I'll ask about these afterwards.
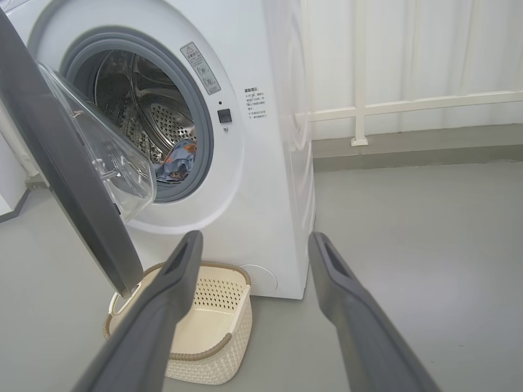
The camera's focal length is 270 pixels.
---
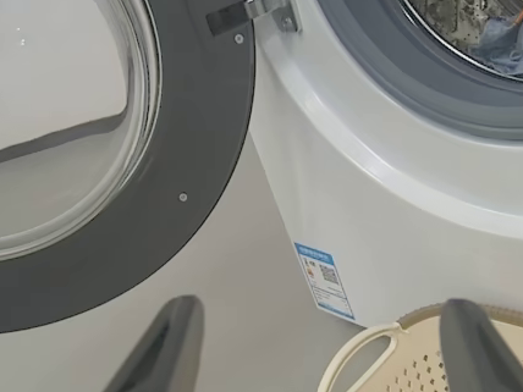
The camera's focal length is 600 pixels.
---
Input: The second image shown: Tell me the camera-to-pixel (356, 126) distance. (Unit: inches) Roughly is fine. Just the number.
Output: 23
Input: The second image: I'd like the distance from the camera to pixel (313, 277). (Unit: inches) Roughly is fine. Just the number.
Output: 30
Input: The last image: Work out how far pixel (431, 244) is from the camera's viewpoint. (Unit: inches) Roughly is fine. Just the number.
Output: 22
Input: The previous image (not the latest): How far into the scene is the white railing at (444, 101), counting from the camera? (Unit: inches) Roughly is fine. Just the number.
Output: 48
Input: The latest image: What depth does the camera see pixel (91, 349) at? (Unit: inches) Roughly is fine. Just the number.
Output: 37
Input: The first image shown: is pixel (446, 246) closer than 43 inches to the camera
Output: yes
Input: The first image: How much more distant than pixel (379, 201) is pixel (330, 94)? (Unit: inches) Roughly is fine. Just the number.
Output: 12
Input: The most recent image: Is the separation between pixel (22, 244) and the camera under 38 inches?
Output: yes
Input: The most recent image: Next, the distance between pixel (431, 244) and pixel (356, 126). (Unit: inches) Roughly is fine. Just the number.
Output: 5
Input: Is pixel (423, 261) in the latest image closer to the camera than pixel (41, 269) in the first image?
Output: yes
